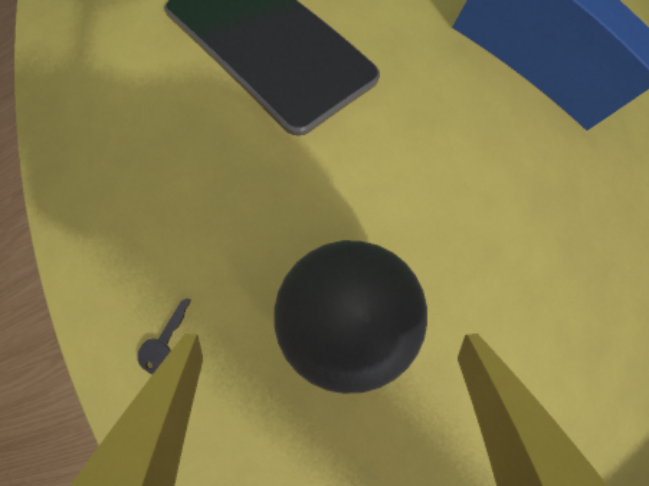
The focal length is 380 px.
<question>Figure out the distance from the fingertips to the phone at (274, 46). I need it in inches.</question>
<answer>7.3 inches</answer>
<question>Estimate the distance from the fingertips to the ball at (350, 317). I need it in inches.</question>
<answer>0.5 inches</answer>
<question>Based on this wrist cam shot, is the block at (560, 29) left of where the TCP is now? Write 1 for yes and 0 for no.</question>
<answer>0</answer>
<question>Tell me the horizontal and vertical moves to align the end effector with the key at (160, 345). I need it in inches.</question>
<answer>left: 3.4 inches / down: 1.7 inches</answer>
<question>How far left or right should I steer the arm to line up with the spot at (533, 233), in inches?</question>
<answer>right: 5.2 inches</answer>
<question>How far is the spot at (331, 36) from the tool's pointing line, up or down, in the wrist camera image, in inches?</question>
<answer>up: 4.1 inches</answer>
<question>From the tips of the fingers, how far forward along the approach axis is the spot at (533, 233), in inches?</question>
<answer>3.8 inches</answer>
